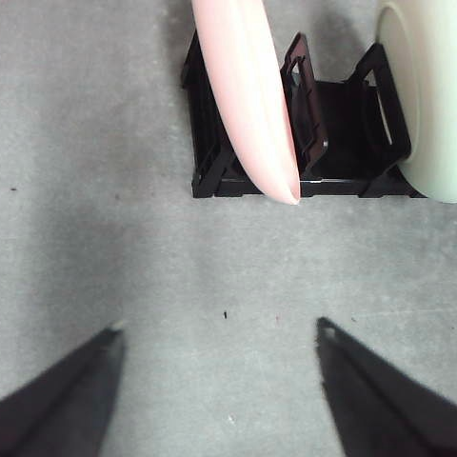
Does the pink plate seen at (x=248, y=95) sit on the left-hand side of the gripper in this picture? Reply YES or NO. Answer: NO
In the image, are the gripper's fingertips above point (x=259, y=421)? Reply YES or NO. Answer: YES.
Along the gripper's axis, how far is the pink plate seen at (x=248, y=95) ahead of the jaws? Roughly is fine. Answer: Looks like 0.13 meters.
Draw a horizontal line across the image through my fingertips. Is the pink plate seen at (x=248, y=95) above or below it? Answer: The pink plate seen at (x=248, y=95) appears above the fingertips in the image.
